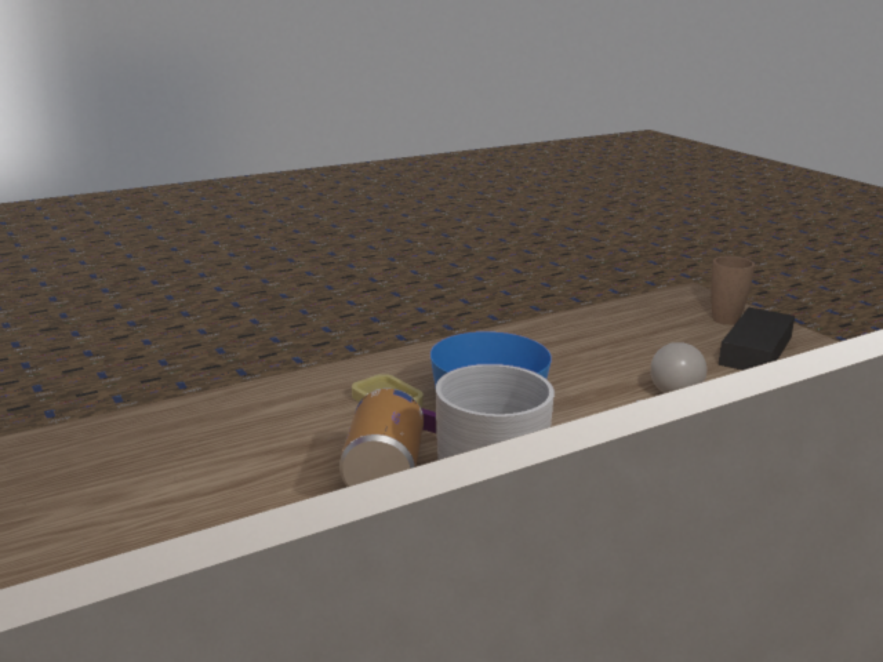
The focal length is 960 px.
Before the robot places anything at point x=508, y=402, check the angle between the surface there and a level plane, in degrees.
88°
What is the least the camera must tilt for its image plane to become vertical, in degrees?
23°
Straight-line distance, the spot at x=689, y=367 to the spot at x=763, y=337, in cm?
18.7cm
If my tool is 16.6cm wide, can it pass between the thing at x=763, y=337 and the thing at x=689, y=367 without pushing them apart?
no
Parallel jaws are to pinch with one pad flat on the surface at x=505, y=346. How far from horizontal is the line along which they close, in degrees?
9°
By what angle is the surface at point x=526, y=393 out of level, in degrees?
88°
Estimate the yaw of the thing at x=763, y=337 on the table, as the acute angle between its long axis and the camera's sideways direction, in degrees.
60°
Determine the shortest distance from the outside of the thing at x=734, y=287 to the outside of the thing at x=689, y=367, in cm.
22.0cm
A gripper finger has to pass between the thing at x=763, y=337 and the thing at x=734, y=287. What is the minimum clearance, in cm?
1.3cm
